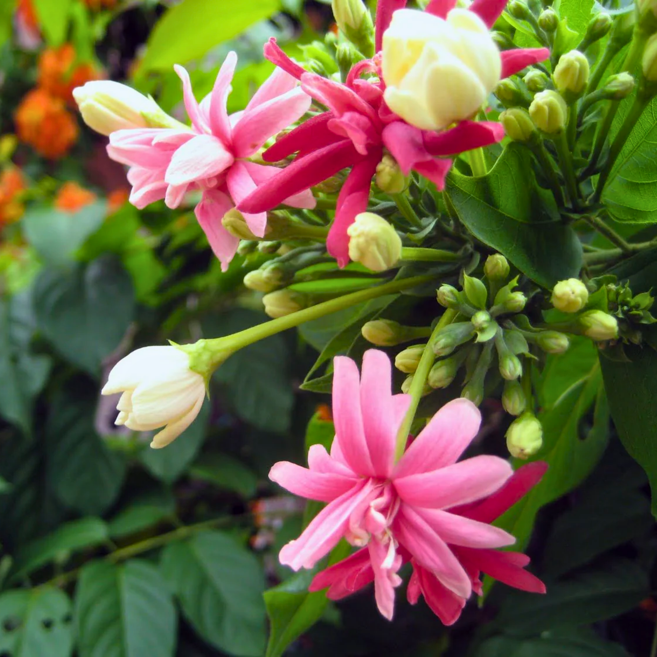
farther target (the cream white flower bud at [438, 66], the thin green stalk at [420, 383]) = thin green stalk
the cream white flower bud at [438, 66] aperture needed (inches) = 0.7
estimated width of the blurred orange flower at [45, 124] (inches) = 1.3
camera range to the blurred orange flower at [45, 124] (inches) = 22.0
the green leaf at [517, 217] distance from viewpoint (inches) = 6.7
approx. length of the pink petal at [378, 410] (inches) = 0.8
